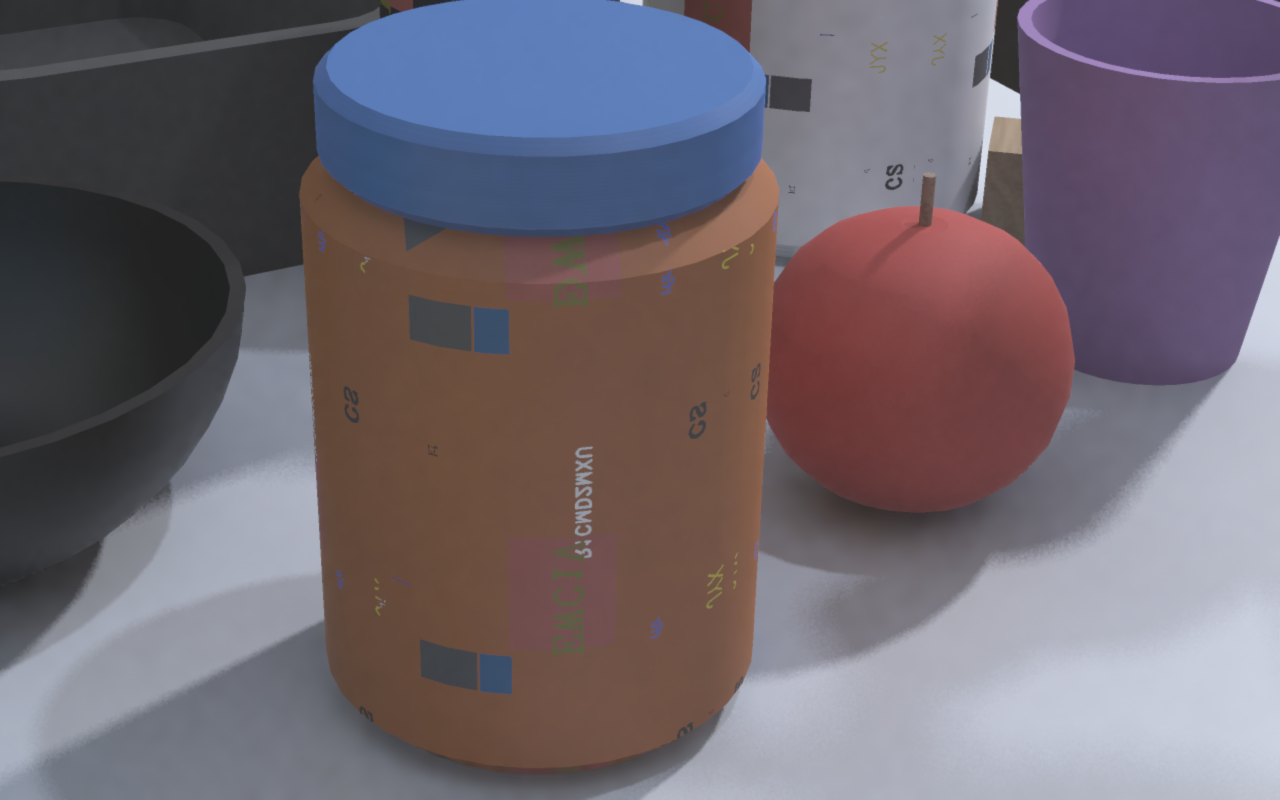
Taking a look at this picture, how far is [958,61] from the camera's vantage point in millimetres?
511

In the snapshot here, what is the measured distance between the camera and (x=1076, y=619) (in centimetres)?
38.8

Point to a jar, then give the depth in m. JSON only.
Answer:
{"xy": [539, 374], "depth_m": 0.302}

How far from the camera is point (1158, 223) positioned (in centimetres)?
44.7

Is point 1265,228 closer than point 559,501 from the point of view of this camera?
No

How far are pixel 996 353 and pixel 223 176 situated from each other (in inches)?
7.97

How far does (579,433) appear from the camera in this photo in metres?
0.31

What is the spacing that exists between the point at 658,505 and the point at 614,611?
0.02 meters

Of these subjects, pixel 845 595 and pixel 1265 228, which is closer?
pixel 845 595

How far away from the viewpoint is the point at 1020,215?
0.53 metres

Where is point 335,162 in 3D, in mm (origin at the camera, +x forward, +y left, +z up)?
(308, 45, 35)

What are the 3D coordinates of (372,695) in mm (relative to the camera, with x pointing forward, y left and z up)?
(343, 44, -48)

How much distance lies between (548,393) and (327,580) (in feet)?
0.21

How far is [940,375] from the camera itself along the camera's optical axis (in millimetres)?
385

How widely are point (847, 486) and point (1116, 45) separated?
149 millimetres

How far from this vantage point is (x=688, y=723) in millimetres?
344

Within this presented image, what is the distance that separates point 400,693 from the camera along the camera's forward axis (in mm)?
337

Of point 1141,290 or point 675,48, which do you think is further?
point 1141,290
